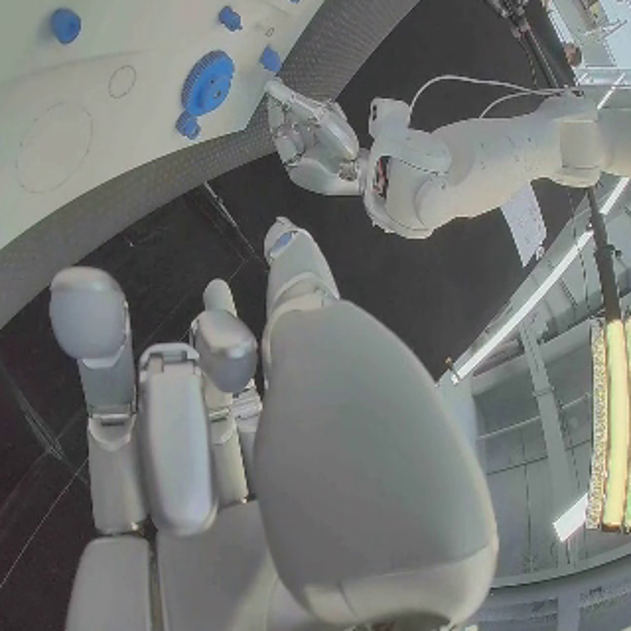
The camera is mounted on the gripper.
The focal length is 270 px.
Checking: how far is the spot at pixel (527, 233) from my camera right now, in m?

about 1.023 metres

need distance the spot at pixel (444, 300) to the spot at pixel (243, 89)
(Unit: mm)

about 1049 millimetres

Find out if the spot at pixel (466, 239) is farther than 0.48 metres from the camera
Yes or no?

yes

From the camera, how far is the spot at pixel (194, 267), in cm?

about 77.6 centimetres

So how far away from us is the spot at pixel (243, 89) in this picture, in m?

about 0.297 metres

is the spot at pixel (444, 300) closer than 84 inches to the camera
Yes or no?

yes

